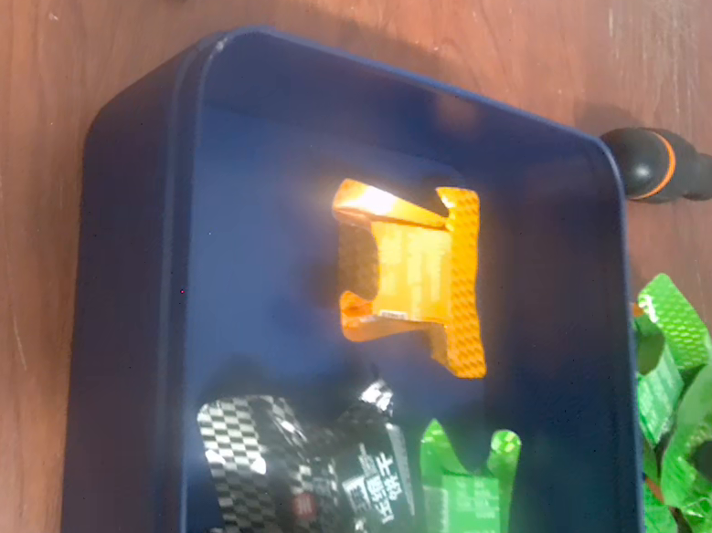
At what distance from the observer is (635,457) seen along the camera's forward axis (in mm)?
255

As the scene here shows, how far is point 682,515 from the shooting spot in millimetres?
405

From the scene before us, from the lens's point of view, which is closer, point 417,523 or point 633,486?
point 417,523

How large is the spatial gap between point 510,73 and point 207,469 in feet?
0.785

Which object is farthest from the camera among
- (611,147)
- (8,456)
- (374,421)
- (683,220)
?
(683,220)

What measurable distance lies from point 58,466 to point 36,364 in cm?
2.7

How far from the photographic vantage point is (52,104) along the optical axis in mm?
160

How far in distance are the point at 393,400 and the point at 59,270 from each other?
0.139 meters

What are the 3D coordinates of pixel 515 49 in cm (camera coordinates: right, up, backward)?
(7.4, 10.3, -34.1)

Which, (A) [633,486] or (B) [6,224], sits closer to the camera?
(B) [6,224]

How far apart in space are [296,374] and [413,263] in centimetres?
5.9

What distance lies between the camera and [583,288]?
269 mm

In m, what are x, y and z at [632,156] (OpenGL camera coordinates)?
(0.130, 0.054, -0.363)

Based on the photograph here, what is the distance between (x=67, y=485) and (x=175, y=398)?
59mm

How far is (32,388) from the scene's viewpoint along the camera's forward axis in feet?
0.505

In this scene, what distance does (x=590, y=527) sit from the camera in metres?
0.262

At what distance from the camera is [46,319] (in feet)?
0.515

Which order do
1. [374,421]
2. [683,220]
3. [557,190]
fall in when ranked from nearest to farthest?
[374,421], [557,190], [683,220]

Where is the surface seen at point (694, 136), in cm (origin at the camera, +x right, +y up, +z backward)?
(20.7, 8.3, -48.4)

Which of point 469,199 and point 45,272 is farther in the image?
point 469,199

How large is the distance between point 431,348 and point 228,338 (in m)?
0.094

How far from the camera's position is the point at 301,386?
220 millimetres

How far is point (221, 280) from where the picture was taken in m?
0.199
